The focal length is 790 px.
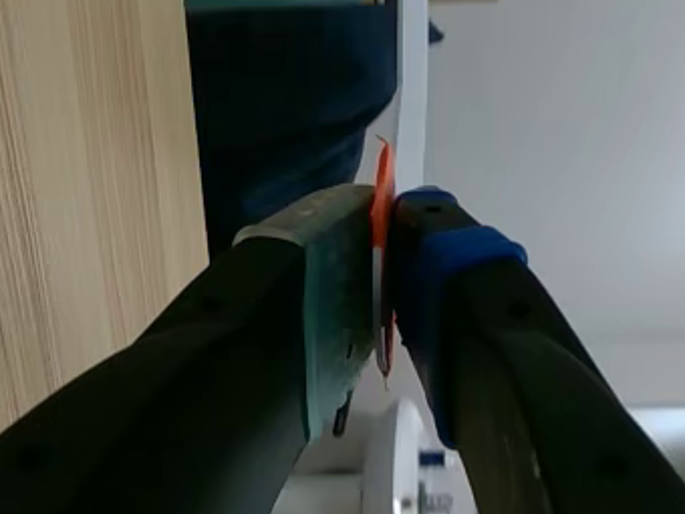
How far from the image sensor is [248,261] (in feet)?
0.33

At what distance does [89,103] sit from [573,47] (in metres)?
1.01

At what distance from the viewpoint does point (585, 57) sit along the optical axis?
4.063 feet

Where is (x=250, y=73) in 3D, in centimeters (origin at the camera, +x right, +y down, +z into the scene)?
(-6.2, -12.8, 55.4)

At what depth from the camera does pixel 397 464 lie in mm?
2145

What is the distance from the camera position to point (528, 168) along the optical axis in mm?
1560

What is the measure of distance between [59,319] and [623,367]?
2.26 meters

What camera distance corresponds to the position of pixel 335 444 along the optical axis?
2454 millimetres

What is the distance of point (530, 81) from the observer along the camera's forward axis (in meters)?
1.31

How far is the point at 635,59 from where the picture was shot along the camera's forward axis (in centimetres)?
122.1

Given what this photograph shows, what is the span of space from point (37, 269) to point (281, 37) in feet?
0.88

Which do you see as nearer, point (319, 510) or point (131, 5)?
point (131, 5)

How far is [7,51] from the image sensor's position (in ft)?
1.02

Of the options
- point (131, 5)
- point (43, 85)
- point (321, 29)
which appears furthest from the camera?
point (321, 29)

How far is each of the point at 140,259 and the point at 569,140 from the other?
116.8 cm

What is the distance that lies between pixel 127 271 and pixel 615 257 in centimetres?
163.7

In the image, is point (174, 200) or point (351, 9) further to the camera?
point (351, 9)

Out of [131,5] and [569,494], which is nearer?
[569,494]

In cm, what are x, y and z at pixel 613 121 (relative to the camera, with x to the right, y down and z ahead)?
(49.7, -24.7, 138.5)

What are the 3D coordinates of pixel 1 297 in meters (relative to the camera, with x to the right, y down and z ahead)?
(-0.125, 0.014, 0.316)

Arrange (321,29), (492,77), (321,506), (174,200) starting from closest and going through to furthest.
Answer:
(174,200) → (321,29) → (492,77) → (321,506)

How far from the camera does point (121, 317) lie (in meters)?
0.42

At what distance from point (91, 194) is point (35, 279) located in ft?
0.19
